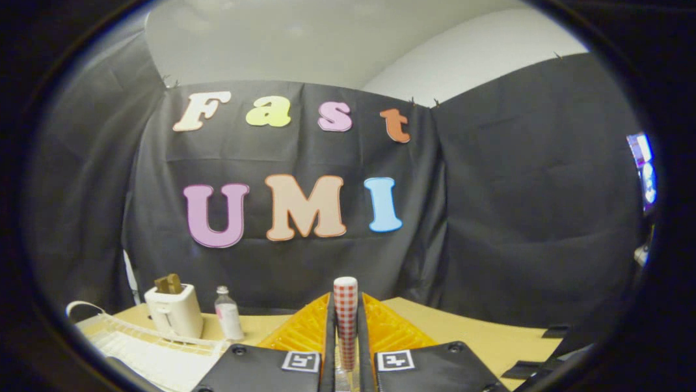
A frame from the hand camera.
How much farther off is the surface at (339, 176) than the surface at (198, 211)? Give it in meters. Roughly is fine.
0.29 meters
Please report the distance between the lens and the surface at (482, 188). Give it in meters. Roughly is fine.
0.98 meters
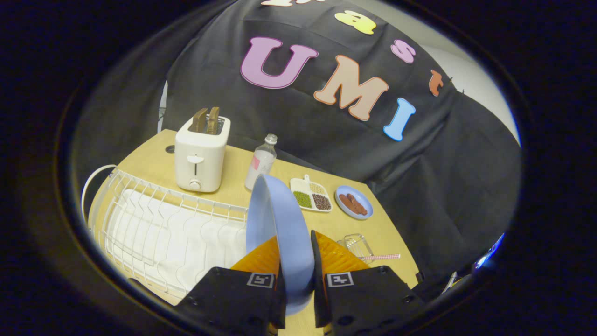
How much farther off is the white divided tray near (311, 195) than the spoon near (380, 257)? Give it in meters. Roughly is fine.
0.30 meters
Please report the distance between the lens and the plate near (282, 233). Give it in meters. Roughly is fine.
0.09 meters
